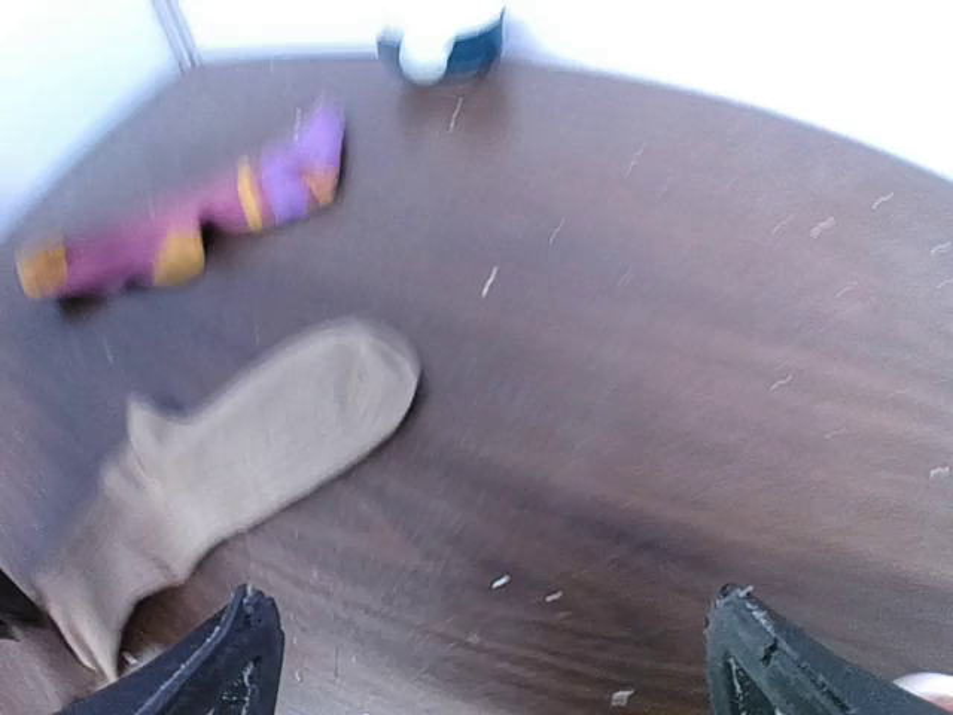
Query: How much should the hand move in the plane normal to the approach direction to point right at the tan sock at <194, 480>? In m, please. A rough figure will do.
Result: Move the gripper 0.15 m to the left and 0.06 m down.
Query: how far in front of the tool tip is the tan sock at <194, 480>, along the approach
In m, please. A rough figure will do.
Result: Looks like 0.11 m.
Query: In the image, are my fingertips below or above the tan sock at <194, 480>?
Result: In the image, the fingertips are below the tan sock at <194, 480>.
